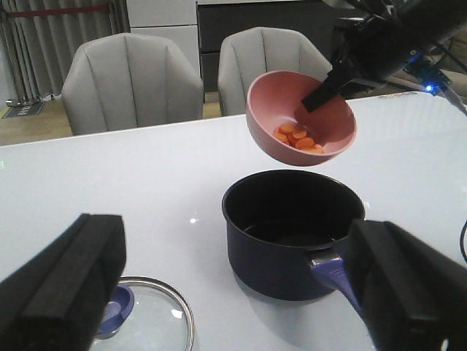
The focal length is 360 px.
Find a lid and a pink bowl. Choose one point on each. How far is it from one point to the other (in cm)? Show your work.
Lid: at (159, 323), depth ≈ 39.8 cm
Pink bowl: at (276, 93), depth ≈ 45.5 cm
Difference across the image ≈ 29.6 cm
Depth difference = 45.5 - 39.8 = 5.7 cm
Total distance = √(difference across the image² + depth difference²) = √(29.6² + 5.7²) = 30.1 cm
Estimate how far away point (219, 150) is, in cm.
79.3
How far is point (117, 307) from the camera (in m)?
0.359
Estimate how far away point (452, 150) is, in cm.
76.2
